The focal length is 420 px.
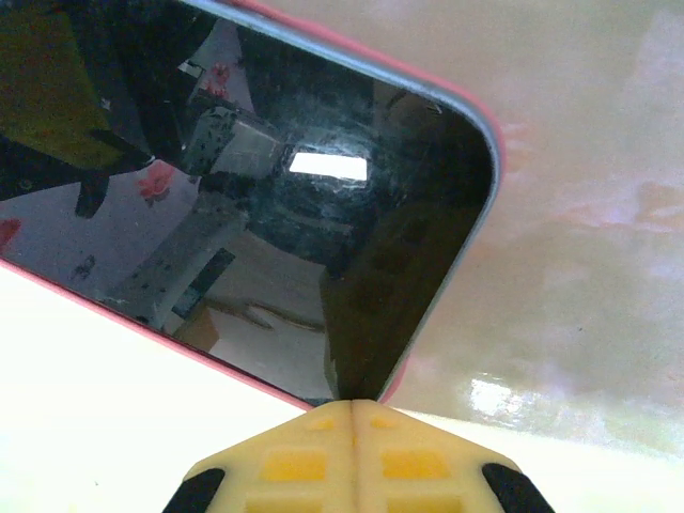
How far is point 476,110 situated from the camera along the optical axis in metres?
0.08

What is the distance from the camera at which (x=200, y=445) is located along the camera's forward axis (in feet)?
0.37

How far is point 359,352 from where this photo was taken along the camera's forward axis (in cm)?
9.4

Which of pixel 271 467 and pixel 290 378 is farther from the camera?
pixel 290 378

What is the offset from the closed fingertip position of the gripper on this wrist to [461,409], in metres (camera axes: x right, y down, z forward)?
(0.025, -0.001, 0.003)

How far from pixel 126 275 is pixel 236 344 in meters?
0.03

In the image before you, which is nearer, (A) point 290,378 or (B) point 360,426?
(B) point 360,426

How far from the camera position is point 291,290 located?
0.09 meters

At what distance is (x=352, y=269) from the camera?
89 millimetres

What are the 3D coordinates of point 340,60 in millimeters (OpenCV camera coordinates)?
(-1, -38, 80)

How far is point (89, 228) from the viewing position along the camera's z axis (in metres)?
0.10

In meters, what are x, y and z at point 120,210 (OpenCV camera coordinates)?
(-0.052, -0.011, 0.095)

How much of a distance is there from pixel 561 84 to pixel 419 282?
46mm

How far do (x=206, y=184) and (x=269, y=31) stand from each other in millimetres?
33

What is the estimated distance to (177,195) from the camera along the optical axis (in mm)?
92

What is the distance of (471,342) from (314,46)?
0.07 m

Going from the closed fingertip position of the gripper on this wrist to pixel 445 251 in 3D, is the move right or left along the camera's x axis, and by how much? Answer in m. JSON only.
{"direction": "right", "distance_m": 0.019}

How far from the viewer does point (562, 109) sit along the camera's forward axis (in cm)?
7.6

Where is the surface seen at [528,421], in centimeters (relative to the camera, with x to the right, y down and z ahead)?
(4.1, 3.7, 9.3)

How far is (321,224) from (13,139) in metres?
0.07

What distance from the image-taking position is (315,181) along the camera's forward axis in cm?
8.6

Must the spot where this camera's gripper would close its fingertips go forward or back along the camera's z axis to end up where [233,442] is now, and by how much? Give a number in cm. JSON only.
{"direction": "forward", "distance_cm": 1.8}

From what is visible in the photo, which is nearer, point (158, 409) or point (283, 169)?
point (283, 169)

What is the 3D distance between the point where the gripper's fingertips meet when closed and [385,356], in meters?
0.02

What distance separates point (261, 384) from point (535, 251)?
2.74 inches
